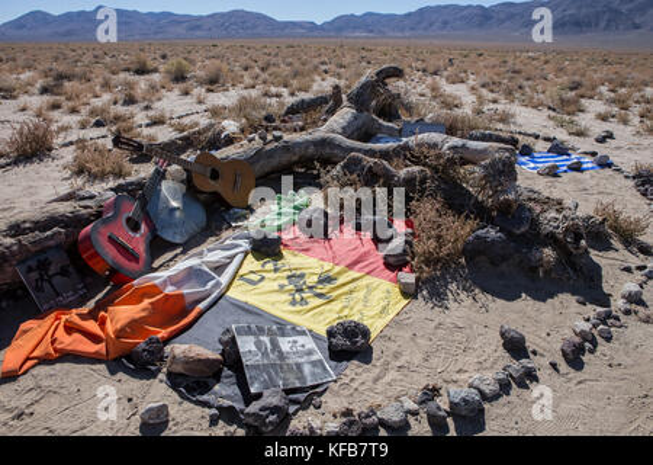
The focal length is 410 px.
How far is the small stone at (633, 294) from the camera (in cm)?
402.5
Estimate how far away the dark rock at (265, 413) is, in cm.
264.1
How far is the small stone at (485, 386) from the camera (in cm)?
298.4
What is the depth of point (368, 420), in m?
2.71
